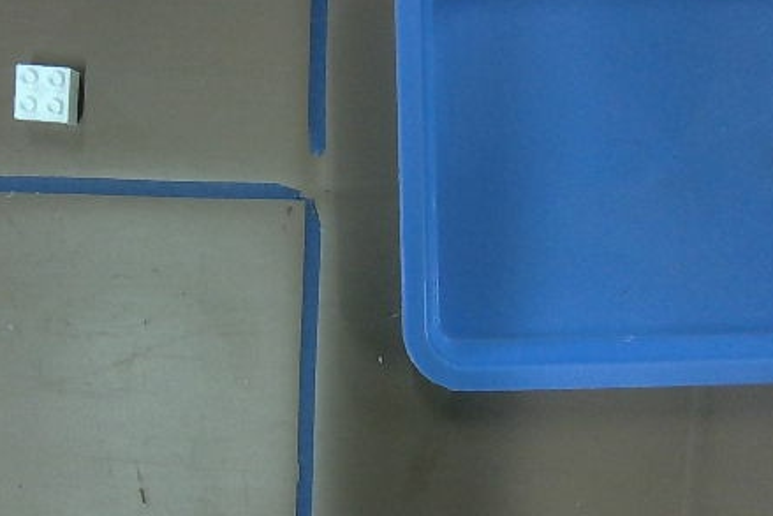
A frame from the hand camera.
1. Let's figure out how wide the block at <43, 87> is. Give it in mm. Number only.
36
